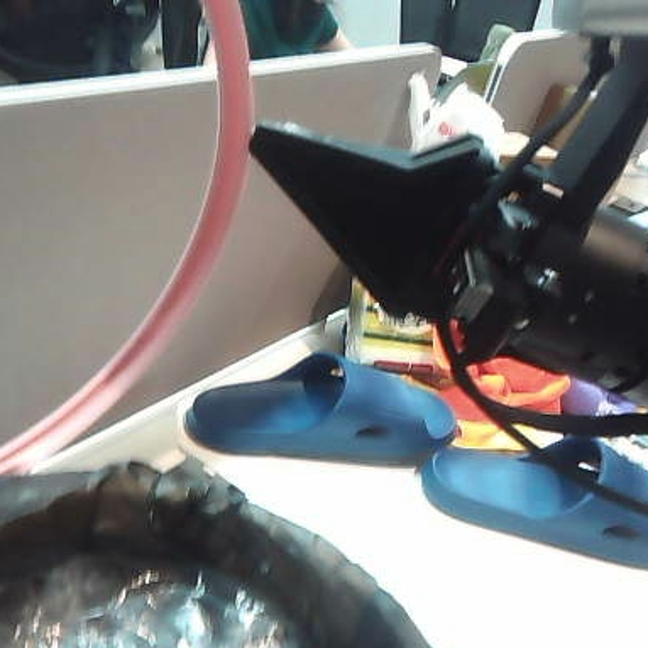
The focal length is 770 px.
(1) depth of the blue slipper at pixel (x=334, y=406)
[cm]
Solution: 75.5 cm
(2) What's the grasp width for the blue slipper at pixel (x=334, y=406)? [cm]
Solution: 10.8 cm
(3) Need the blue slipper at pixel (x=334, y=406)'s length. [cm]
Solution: 26.9 cm
